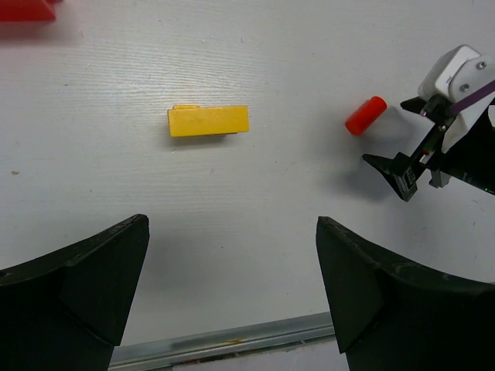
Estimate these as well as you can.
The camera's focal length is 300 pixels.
> Is it true or false that the yellow block located at (x=188, y=120) lies on the side of the red cylinder located at (x=372, y=110) opposite the left?
False.
> If you walked around to the far side and faced the camera, would the red cylinder located at (x=372, y=110) be on your left or right relative to the yellow block located at (x=188, y=120)?
Left.
